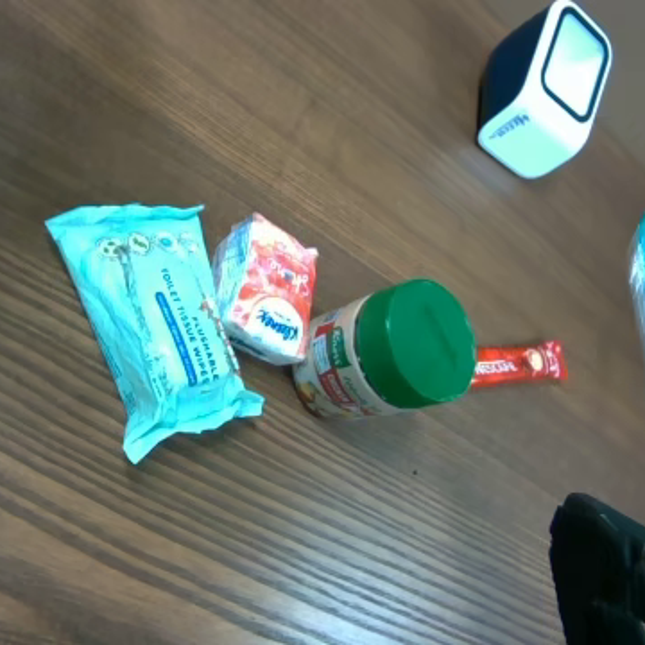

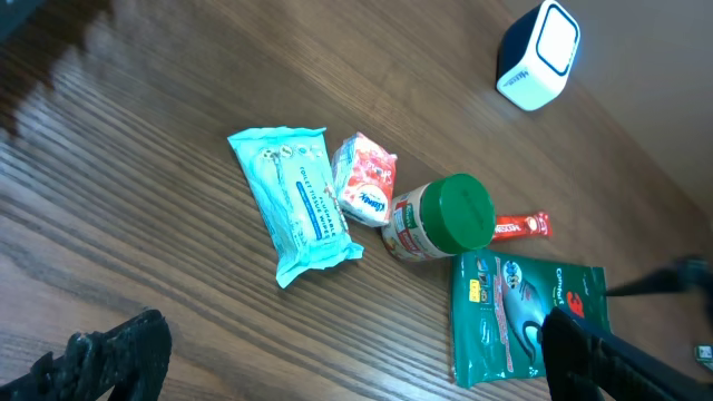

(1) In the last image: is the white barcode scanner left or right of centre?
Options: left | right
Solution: right
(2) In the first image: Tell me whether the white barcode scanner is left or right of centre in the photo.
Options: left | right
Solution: right
